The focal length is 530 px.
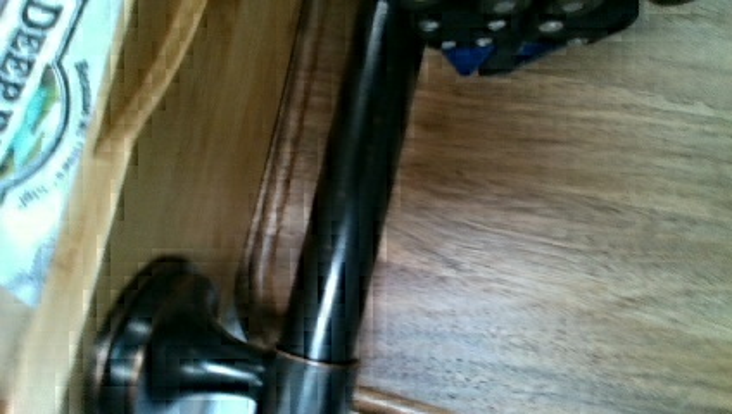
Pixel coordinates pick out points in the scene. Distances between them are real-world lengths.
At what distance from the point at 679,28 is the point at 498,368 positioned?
0.150m

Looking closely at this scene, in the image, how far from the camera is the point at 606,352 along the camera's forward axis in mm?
198

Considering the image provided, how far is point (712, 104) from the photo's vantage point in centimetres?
20.4

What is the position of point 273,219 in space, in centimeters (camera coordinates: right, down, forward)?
(-4.0, 0.7, 21.4)

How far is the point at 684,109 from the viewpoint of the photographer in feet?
0.672

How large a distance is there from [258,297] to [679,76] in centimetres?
18.5

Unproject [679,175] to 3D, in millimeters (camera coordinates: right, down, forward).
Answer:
(115, -10, 202)

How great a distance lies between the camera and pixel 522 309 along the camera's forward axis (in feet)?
0.669

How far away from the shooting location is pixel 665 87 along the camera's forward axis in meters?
0.207

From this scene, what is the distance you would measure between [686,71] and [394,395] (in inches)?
6.64

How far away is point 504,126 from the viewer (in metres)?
0.213

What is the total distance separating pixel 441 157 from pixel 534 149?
3.7 cm

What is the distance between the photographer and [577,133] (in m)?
0.209

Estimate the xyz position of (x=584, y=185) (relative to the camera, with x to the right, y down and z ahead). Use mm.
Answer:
(81, -6, 206)

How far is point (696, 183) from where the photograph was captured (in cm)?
20.1

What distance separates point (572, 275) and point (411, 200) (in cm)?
6.7

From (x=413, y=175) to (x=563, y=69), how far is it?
73mm

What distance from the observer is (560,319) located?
20.2 cm
